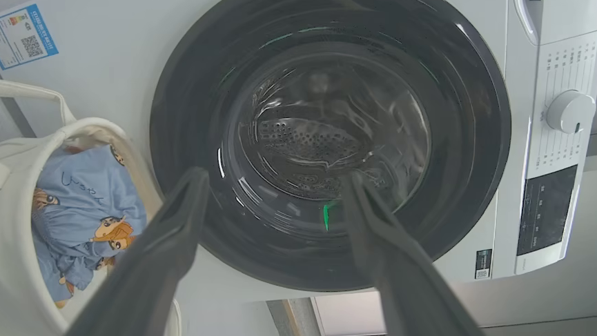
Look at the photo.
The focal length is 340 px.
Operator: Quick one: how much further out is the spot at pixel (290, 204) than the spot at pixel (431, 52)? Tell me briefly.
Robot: That's about 7.2 inches.
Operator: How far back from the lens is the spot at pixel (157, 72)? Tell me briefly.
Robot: 17.3 inches, roughly.
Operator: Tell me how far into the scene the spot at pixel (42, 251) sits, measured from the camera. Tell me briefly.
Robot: 14.9 inches or so.
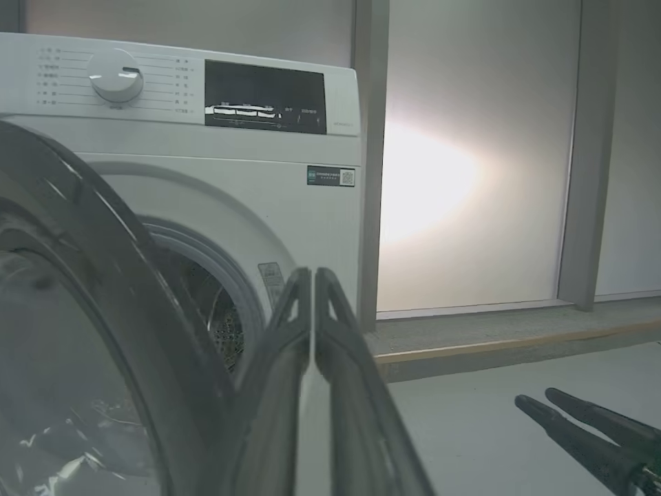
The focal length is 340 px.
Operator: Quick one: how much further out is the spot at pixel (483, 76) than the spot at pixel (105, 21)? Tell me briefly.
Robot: That's about 15.1 inches.
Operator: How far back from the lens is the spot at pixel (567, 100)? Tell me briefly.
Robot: 65.6 inches, roughly.
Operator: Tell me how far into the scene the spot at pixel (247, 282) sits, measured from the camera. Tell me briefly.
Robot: 17.5 inches or so.
